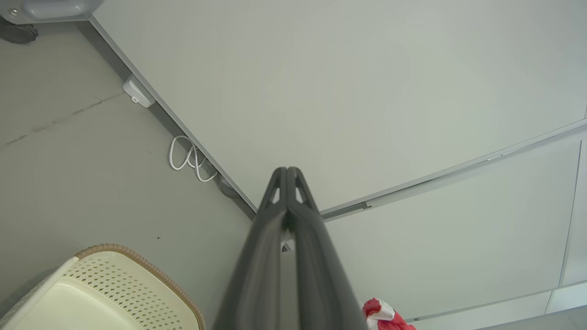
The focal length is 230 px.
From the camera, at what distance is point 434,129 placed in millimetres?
713

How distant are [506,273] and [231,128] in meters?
1.491

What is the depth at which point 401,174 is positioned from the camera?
81.8 cm

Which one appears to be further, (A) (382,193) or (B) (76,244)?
(A) (382,193)

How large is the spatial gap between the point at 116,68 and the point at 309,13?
0.603 m

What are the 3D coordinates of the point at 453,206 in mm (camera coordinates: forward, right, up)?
(876, 633, -189)

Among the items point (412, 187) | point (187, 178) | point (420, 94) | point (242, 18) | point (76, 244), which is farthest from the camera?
point (412, 187)

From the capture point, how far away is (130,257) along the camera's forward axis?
368 millimetres

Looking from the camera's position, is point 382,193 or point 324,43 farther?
point 382,193

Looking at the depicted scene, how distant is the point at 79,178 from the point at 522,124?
123.3 cm

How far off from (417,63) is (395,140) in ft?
0.795

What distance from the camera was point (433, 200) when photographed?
2.861 feet

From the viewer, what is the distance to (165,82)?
0.662 metres

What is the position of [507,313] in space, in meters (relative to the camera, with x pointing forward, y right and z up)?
(1.115, 1.137, -0.829)

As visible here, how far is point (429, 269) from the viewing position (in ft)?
3.612

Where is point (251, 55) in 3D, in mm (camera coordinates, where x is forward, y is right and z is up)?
(614, -116, 285)

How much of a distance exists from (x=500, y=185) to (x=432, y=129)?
1.273 ft

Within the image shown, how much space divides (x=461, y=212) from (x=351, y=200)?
44.8 centimetres

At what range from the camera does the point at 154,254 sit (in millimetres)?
561

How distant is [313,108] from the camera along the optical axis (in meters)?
0.693

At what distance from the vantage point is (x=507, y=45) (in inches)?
22.40

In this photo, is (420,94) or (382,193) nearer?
(420,94)

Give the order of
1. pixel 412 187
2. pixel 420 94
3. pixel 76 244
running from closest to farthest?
1. pixel 76 244
2. pixel 420 94
3. pixel 412 187
